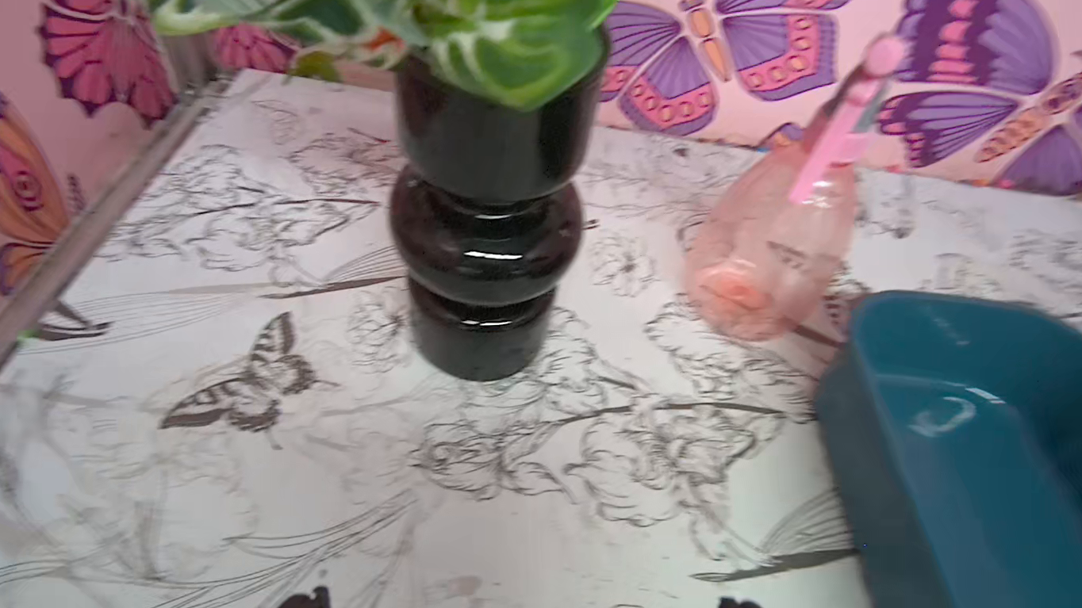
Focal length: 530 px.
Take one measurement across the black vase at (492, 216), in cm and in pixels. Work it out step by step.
True size ≈ 9.8 cm
Edges: (391, 212), (582, 220)
Apparent size = √((582 − 391)² + (220 − 212)²) = 191 px
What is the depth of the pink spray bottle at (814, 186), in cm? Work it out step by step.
True size ≈ 17.3 cm
Edges: (715, 328), (886, 83)
Apparent size = √((886 − 715)² + (328 − 83)²) = 299 px
Distance = focal length × true size ÷ apparent size = 530 × 17.3 ÷ 299 = 30.7 cm
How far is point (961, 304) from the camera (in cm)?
33.1
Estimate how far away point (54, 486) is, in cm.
27.1
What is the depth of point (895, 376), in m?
0.361
